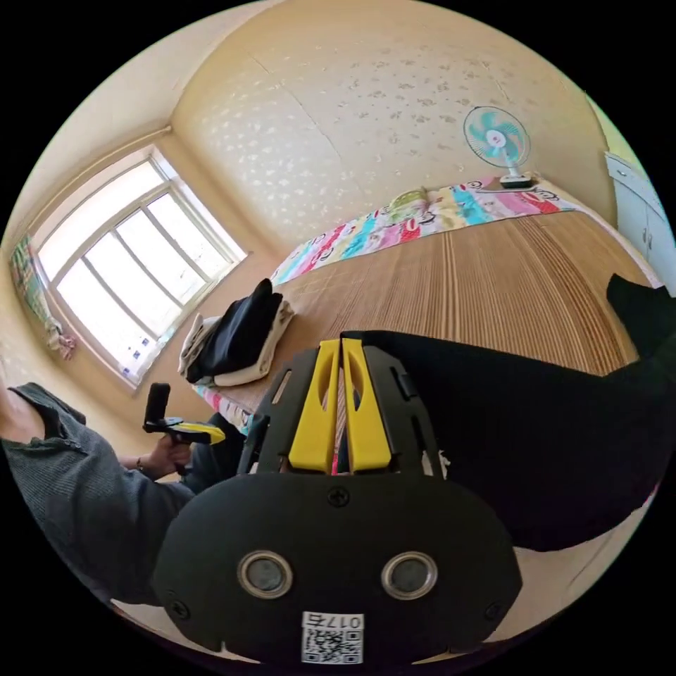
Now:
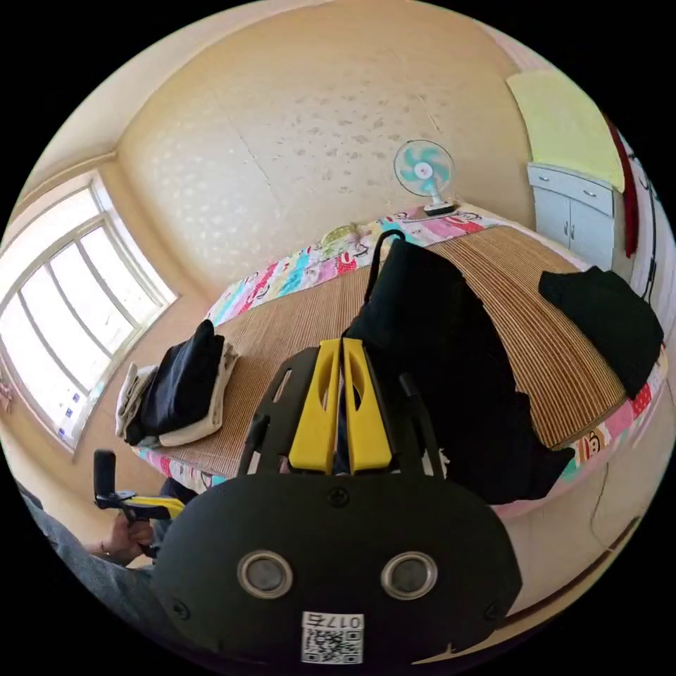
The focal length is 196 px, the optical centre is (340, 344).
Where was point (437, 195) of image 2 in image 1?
[513, 167]
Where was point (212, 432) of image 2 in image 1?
[259, 377]
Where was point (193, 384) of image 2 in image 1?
[247, 335]
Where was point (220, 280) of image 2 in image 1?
[289, 240]
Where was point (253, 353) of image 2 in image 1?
[307, 312]
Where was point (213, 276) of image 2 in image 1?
[283, 235]
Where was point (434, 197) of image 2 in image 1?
[511, 169]
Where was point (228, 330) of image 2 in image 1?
[290, 288]
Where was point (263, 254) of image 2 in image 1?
[331, 216]
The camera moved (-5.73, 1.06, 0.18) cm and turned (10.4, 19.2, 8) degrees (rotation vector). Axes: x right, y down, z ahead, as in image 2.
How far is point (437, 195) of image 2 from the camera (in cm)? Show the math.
Same point in image 1: (513, 167)
Lens distortion: too large to triangulate
Estimated depth ≈ 88.4 cm
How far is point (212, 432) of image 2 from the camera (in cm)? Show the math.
Same point in image 1: (259, 377)
Lens distortion: too large to triangulate
Estimated depth ≈ 42.6 cm
